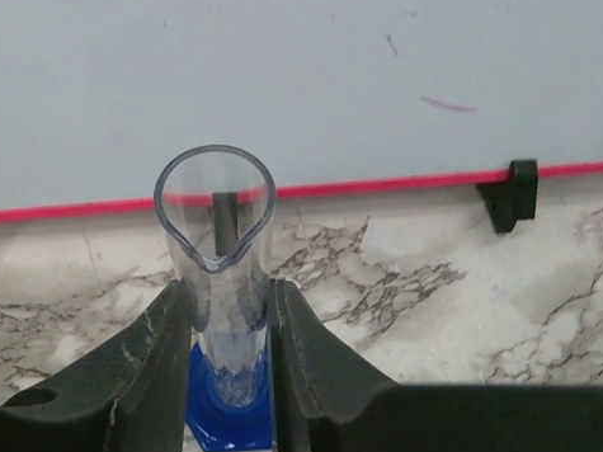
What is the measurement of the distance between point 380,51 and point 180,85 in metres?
0.09

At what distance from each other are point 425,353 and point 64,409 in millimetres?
231

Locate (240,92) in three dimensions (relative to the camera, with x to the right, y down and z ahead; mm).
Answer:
(-28, -61, 251)

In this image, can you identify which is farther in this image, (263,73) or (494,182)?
(494,182)

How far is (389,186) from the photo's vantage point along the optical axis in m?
0.28

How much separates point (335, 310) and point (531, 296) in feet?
0.34

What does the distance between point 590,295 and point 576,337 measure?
2.7 cm

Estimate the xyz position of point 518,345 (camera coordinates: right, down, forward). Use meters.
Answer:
(0.108, 0.060, 0.283)

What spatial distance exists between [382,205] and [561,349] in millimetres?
115

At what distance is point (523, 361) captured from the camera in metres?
0.28

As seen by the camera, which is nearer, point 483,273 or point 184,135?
point 184,135

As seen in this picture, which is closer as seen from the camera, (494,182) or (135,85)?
(135,85)

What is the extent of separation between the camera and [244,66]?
0.25 meters

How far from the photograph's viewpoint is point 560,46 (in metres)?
0.27

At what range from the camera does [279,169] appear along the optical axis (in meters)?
0.27

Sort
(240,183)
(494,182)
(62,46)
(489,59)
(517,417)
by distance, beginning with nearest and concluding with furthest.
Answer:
(517,417)
(240,183)
(62,46)
(489,59)
(494,182)

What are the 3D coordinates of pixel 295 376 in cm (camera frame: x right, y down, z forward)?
(-0.1, 2.3, 8.3)

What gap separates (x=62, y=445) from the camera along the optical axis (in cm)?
4.4

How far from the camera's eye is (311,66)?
25.3cm

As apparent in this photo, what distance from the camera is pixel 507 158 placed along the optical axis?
0.943ft

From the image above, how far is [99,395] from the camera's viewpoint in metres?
0.07

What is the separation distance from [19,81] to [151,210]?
3.41 inches

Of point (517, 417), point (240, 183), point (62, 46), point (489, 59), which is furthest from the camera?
point (489, 59)
